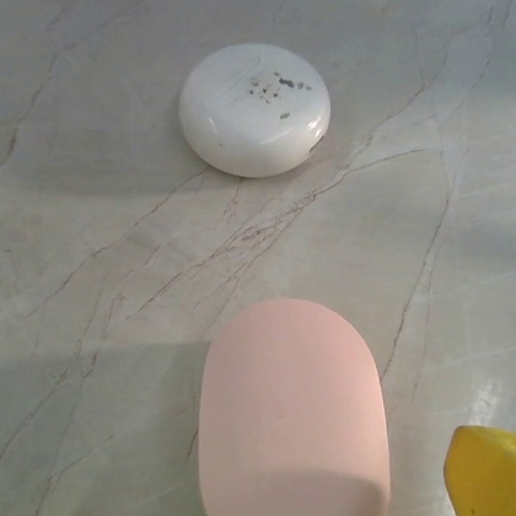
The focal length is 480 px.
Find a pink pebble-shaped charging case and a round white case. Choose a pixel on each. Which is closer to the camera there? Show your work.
Pink pebble-shaped charging case: pixel (295, 425), depth ~ 10.2 cm
Round white case: pixel (254, 108), depth ~ 14.9 cm
Compare the depths: 10.2 < 14.9
Closer to the camera: pink pebble-shaped charging case
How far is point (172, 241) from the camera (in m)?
0.151
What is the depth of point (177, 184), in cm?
16.1
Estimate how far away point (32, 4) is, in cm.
20.4
